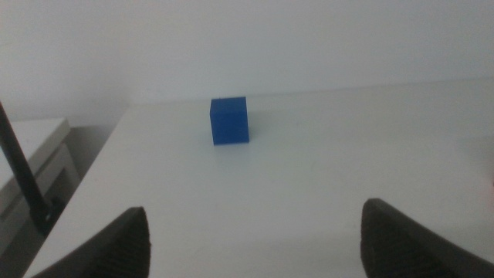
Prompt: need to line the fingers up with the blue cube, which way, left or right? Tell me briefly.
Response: Left, that's it.

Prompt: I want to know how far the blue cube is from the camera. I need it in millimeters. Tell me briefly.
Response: Close to 474 millimeters.

